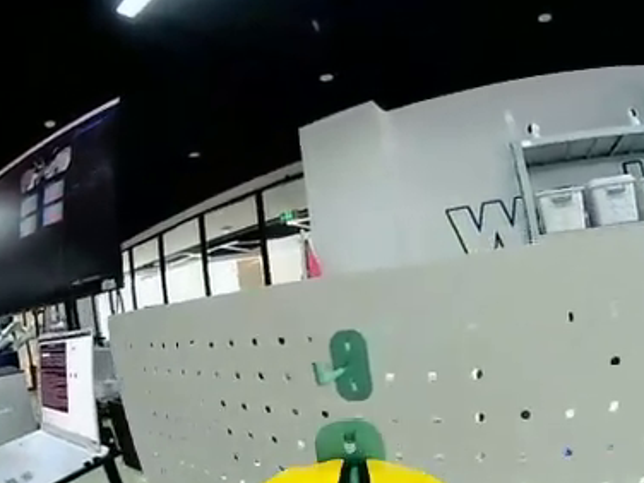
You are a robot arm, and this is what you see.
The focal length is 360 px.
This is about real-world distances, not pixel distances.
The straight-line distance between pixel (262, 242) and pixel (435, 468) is 3.89 m.
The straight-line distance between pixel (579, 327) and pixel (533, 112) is 2.73 m.
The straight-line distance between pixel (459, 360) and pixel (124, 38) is 2.62 m.
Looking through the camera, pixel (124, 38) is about 1.86 m away.
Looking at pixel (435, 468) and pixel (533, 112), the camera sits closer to pixel (435, 468).
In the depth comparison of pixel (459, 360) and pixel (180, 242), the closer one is pixel (459, 360).
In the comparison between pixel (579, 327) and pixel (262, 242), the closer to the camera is pixel (579, 327).
